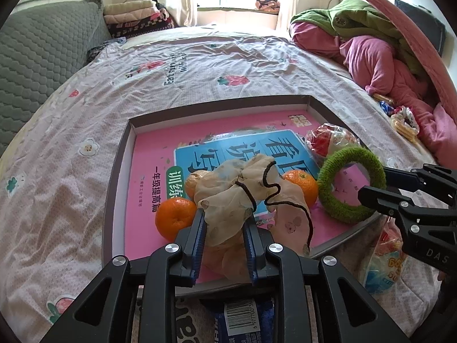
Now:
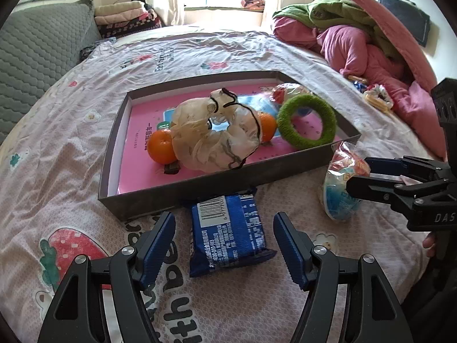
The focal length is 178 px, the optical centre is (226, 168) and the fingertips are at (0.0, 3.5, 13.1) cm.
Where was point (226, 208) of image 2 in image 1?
[256, 318]
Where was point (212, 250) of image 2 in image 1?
out of view
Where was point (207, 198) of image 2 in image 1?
[234, 300]
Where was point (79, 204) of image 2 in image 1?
[82, 268]
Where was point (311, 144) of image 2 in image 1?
[355, 218]
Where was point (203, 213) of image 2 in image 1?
[230, 323]
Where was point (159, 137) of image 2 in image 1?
[171, 215]
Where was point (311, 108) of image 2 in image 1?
[358, 162]
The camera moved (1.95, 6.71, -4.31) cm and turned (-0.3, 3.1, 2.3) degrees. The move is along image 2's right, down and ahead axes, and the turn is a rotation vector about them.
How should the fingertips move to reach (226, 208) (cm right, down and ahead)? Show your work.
Same point in image 1: (256, 318)
Lens distortion: too large to triangulate
Depth ~ 13.0 cm
Right of the camera = (x - centre x) * depth / focal length = (226 - 226) * 13.0 / 178 = 0.0 cm
Down from the camera = (y - centre y) * depth / focal length = (208 - 168) * 13.0 / 178 = 2.9 cm
Offset = (right, down, depth) - fingertips = (0.0, 2.9, 13.0) - (0.0, 3.5, 13.1) = (0.0, -0.6, -0.1) cm
Between the fingers? yes
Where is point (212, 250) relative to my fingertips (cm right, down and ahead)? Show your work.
Same point in image 1: out of view, so can't triangulate
Depth ~ 11.3 cm
Right of the camera ~ -0.9 cm
Down from the camera ~ 5.7 cm
Offset = (right, down, depth) - fingertips = (-0.9, 5.7, 11.3) - (0.0, 3.5, 13.1) = (-0.9, 2.2, -1.8) cm
Between the fingers? maybe
